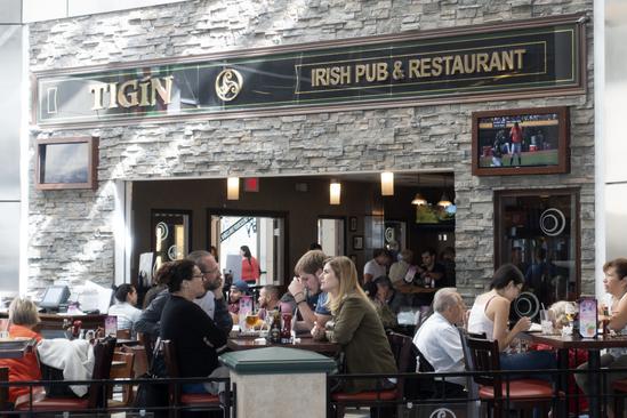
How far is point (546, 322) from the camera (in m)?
9.21
